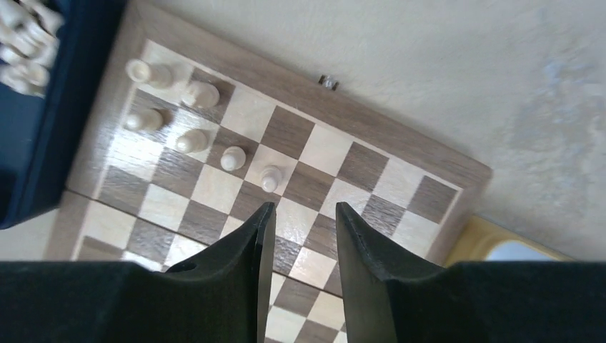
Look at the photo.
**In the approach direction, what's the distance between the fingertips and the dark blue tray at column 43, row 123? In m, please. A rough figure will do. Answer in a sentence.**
In the pointing direction, the distance still to close between the jaws and the dark blue tray at column 43, row 123 is 0.06 m.

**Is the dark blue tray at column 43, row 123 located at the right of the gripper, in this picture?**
no

